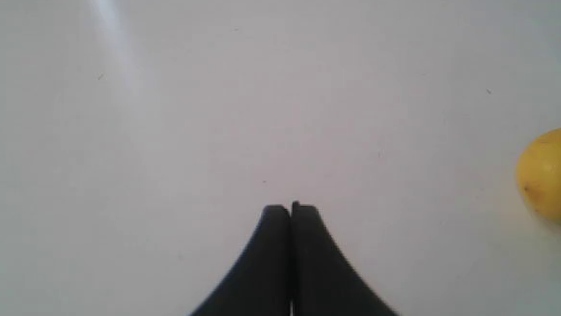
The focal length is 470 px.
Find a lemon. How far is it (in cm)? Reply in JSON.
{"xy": [556, 163], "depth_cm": 26.9}
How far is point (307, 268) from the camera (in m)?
0.09
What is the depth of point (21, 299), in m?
0.27
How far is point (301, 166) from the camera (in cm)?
34.5
